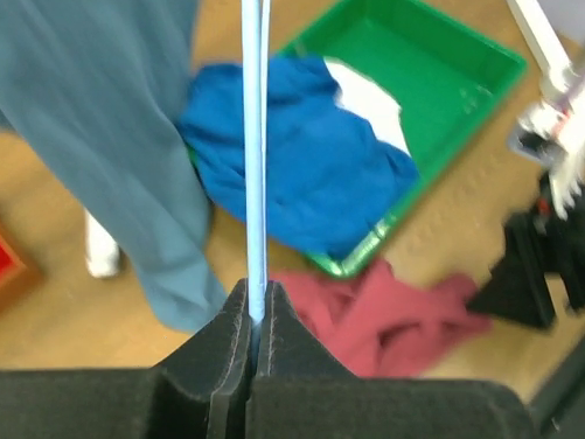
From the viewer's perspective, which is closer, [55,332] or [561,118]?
[561,118]

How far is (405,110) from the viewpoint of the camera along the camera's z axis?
60.0cm

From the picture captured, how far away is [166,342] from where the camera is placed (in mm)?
470

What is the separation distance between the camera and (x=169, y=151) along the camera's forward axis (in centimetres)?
47.4

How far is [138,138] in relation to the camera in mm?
426

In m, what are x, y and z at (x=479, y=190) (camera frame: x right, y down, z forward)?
(0.225, -0.034, 0.556)

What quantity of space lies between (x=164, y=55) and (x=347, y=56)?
11.24 inches

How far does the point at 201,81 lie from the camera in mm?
531

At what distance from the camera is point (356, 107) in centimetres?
58.4

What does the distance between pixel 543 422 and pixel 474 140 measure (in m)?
0.331

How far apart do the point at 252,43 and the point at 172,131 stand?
39.0 centimetres

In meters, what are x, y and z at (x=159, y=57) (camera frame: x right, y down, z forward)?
(-0.129, -0.156, 0.441)

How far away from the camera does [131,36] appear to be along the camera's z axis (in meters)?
0.389

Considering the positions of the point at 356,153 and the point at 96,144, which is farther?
the point at 356,153

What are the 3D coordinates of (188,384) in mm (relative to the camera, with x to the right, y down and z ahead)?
(-15, 25, 67)

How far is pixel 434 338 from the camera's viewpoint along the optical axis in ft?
1.440

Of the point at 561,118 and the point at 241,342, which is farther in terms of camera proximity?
the point at 561,118

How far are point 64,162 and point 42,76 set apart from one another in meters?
0.061

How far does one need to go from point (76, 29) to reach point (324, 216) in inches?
10.85

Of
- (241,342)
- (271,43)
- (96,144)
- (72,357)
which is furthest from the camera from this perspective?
(271,43)

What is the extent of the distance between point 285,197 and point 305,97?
0.149 m

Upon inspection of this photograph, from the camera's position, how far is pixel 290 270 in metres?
0.506

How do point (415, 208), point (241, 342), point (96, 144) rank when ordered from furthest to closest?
point (415, 208)
point (96, 144)
point (241, 342)
